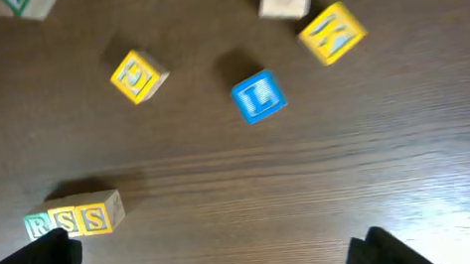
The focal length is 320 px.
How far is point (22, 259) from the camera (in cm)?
7.1
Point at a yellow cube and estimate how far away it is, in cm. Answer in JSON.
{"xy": [335, 32], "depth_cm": 21.9}
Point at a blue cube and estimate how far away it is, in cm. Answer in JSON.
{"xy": [257, 95], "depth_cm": 23.9}
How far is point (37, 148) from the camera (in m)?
0.33
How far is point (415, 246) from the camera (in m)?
0.27
